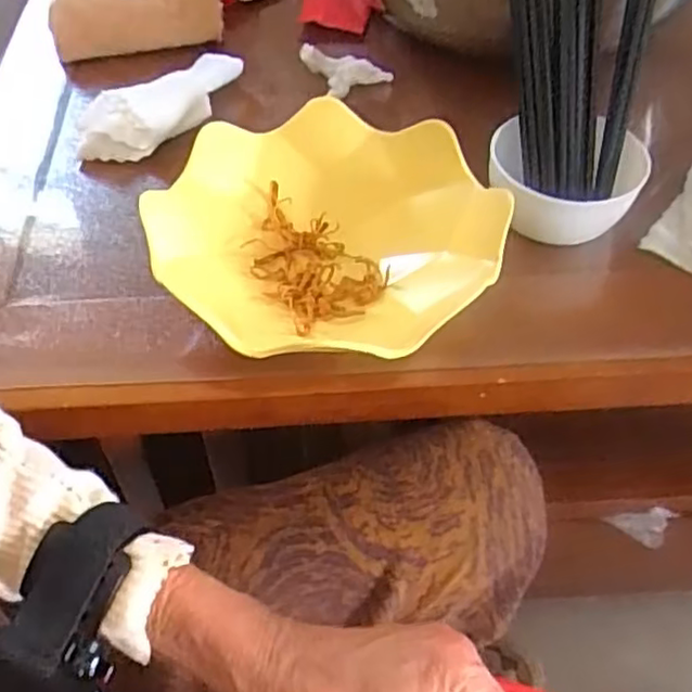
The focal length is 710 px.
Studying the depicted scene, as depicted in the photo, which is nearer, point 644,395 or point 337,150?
point 644,395

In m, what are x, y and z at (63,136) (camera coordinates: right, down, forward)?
(-0.221, -0.164, 0.534)

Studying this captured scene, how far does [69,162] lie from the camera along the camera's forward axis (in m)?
0.52

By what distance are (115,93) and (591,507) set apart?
50.6 centimetres

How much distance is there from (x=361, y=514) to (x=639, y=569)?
39.9cm

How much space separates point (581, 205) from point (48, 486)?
33.5 cm

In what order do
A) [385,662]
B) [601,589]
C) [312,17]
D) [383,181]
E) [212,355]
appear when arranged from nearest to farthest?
1. [385,662]
2. [212,355]
3. [383,181]
4. [312,17]
5. [601,589]

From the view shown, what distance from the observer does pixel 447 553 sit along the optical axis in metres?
0.39

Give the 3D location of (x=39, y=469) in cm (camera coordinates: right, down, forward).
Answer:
(-12.4, 5.0, 28.3)

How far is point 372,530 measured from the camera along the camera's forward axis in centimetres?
38.5

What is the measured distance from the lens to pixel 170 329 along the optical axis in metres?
0.42

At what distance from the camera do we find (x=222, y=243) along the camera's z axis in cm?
43.1

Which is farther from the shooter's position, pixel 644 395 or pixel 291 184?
pixel 291 184

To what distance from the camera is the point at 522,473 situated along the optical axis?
0.42 m

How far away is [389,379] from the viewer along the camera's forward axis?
0.40 metres

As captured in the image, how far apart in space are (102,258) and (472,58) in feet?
1.21

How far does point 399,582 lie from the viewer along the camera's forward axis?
0.38 m

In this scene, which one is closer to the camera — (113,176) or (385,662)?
(385,662)

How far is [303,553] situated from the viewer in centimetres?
38.4

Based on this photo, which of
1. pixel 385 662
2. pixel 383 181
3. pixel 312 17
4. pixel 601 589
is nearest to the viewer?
pixel 385 662

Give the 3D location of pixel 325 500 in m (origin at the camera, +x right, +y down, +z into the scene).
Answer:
(-0.012, 0.084, 0.395)

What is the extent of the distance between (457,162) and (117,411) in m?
0.26

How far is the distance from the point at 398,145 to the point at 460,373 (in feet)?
0.53
